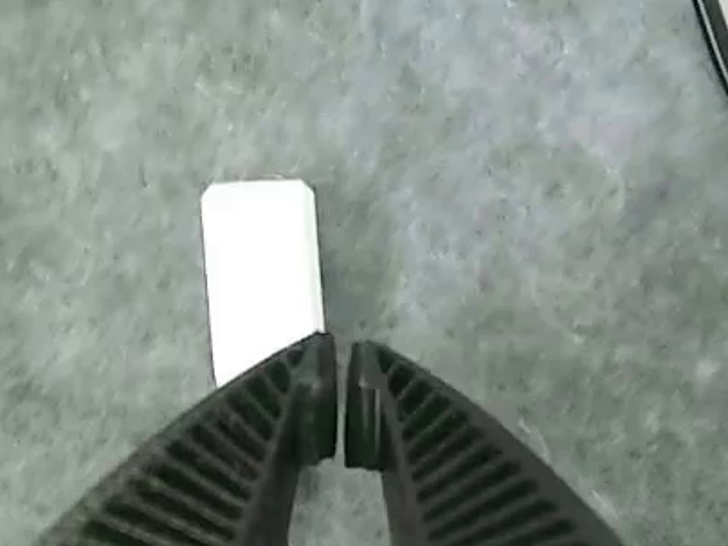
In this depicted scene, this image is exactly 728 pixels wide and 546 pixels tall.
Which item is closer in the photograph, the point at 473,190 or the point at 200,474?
the point at 200,474

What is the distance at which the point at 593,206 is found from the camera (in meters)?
0.192

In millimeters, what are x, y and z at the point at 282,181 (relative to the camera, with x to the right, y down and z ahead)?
(-18, -20, 177)

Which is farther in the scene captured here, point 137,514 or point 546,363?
point 546,363

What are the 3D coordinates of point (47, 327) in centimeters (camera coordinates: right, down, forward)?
(-6.8, 1.1, 18.0)

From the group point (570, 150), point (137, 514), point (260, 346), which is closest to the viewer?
point (137, 514)

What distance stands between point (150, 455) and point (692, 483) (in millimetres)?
138

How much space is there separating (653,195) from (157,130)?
11.8cm

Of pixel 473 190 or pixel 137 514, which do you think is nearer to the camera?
pixel 137 514

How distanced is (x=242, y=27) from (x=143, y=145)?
0.116ft

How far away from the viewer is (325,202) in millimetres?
187

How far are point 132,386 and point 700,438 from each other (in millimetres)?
130

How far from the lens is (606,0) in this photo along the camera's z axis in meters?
0.196

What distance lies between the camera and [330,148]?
18.8cm

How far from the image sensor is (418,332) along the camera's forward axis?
0.186 m

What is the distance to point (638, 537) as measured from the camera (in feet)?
0.616

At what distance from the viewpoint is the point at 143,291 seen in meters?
0.182

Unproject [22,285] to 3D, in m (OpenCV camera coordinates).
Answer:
(-0.073, 0.003, 0.180)

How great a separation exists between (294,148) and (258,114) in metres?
0.011

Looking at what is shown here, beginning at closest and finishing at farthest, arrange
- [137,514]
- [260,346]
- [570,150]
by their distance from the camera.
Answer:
[137,514]
[260,346]
[570,150]

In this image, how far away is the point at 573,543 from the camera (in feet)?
0.290

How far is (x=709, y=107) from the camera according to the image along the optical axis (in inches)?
7.72

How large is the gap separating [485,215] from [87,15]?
0.102 m
